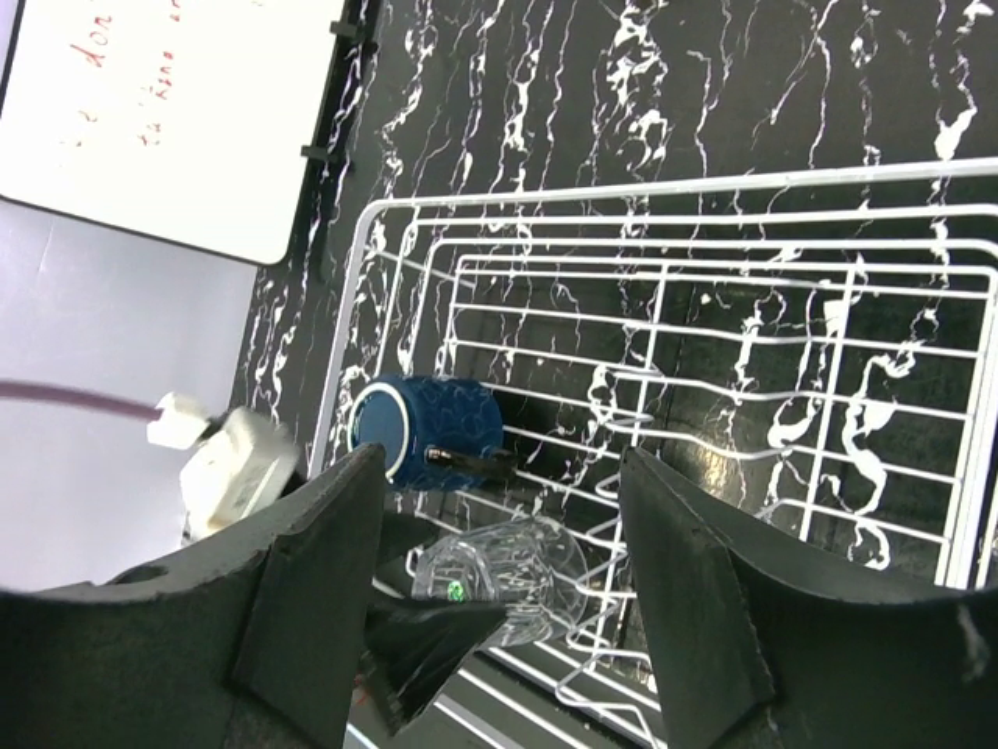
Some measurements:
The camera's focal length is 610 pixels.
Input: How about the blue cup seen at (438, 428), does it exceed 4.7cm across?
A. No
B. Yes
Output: B
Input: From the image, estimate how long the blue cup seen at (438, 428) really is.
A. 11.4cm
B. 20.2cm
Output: A
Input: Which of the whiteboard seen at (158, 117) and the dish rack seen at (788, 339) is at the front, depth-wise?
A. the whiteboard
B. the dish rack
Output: B
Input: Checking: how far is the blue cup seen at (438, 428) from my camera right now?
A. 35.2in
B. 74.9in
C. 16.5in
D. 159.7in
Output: C
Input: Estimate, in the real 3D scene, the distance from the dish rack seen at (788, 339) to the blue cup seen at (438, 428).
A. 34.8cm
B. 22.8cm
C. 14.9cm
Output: B
